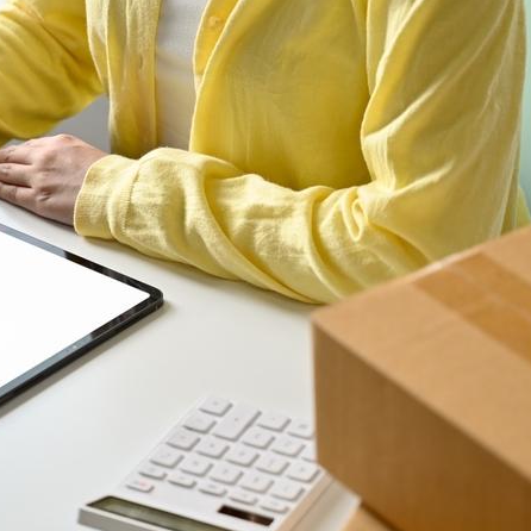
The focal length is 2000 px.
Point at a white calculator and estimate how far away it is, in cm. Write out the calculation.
Pixel: (217, 486)
Endpoints: (83, 524), (314, 448)
Size in pixels = sqrt((314 - 83)**2 + (524 - 448)**2) = 243 px
Physical size ~ 14.7 cm
Distance = focal length * physical size / size in pixels = 2000 * 14.7 / 243 = 121.0 cm
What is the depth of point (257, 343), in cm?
134.4
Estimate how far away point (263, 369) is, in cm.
132.1
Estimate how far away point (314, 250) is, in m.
1.35
